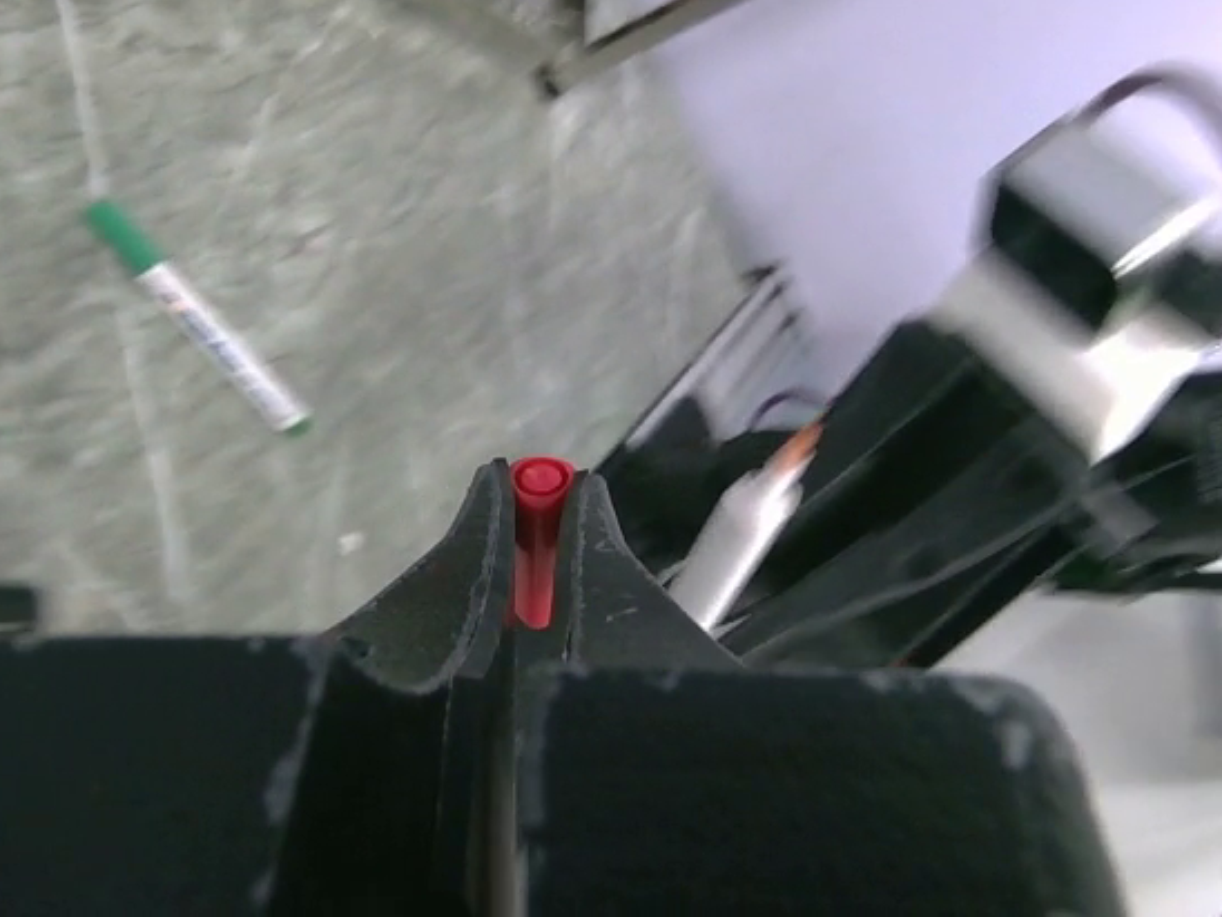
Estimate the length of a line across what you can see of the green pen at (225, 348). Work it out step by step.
Real size ≈ 12.4 cm
Opposite edges: (93, 206), (303, 431)
Size in the image = √((303 − 93)² + (431 − 206)²) = 308 px
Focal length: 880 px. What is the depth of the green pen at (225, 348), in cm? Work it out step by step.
Distance = focal length × real size ÷ size in the image = 880 × 12.4 ÷ 308 = 35.4 cm
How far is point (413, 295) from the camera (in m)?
0.452
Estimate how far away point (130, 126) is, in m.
0.350
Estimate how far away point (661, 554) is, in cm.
53.7
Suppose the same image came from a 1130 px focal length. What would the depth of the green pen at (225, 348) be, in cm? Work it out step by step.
Distance = focal length × real size ÷ size in the image = 1130 × 12.4 ÷ 308 = 45.5 cm
